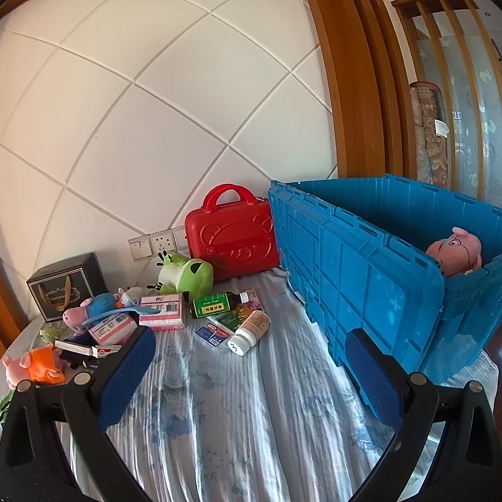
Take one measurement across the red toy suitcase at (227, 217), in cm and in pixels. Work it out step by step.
Actual size ≈ 28.8 cm
Opposite edges: (221, 185), (238, 275)
Size in the image = √((238 - 221)² + (275 - 185)²) = 92 px
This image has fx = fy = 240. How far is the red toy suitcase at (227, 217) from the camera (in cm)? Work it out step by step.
Depth = focal length × actual size / size in the image = 240 × 28.8 / 92 = 75.1 cm
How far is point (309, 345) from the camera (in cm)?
47.6
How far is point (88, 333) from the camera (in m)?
0.53
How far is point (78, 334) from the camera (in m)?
0.53
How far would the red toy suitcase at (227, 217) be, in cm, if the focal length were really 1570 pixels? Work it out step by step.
Depth = focal length × actual size / size in the image = 1570 × 28.8 / 92 = 491.5 cm
